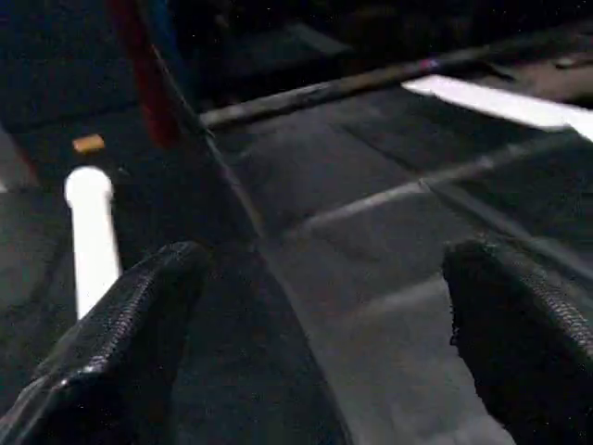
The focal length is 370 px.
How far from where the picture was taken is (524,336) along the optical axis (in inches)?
2.60

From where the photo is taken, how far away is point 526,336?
6.6 cm

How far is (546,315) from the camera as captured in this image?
62 mm

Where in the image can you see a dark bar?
[324, 88]

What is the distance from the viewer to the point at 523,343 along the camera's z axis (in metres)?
0.07
